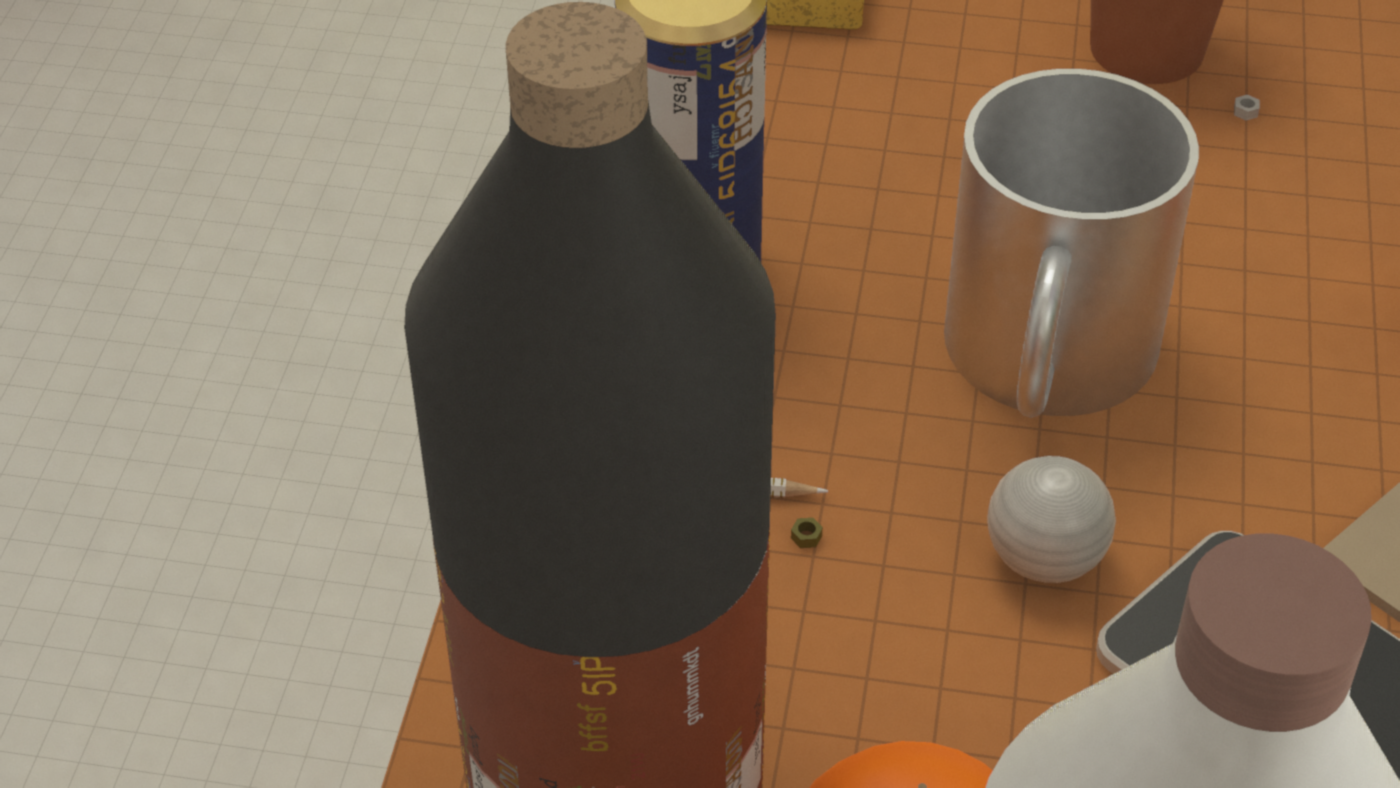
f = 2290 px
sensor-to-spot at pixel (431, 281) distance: 52.9 cm
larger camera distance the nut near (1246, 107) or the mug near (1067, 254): the nut
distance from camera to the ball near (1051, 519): 75.3 cm
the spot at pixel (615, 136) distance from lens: 48.8 cm
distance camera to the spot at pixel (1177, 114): 80.5 cm
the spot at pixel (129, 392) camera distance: 181.1 cm
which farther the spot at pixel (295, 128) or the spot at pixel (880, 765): the spot at pixel (295, 128)
